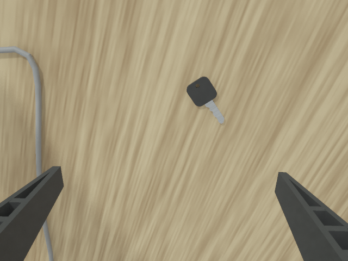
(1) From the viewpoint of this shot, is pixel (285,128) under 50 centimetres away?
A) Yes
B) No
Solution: A)
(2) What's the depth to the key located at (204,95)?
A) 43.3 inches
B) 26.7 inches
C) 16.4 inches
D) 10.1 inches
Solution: D)
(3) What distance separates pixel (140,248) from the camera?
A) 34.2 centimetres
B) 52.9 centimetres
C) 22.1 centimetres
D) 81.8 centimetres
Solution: A)
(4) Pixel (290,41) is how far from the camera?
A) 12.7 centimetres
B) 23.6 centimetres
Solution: B)
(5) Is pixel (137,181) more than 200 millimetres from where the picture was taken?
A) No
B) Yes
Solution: B)
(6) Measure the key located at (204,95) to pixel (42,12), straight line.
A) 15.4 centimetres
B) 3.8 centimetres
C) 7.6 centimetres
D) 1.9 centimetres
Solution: A)
